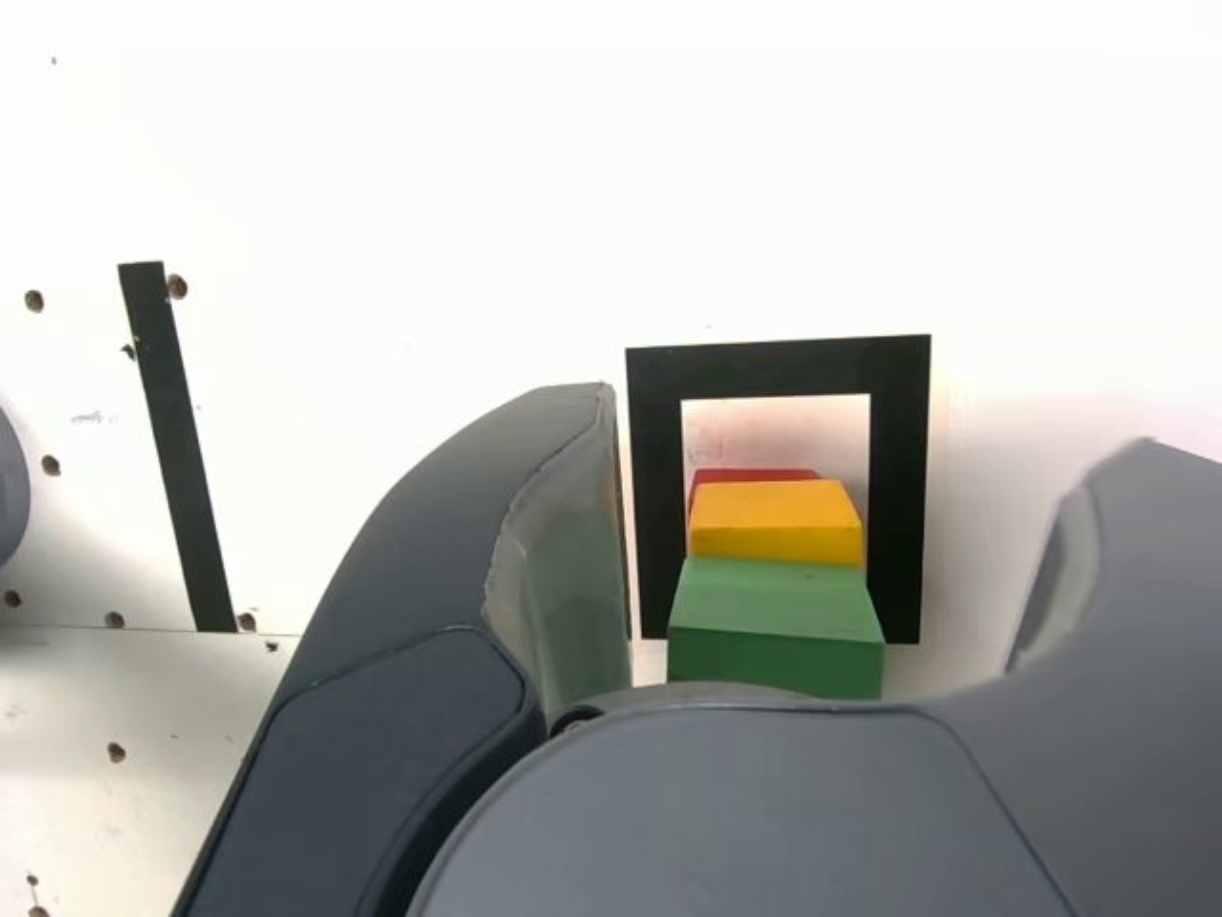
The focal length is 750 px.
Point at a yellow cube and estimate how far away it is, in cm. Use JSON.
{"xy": [760, 520], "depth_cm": 17.8}
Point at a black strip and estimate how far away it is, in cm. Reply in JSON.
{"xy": [155, 335], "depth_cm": 28.2}
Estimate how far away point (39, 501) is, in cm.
30.9
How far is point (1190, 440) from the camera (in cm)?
22.7
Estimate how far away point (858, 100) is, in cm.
22.1
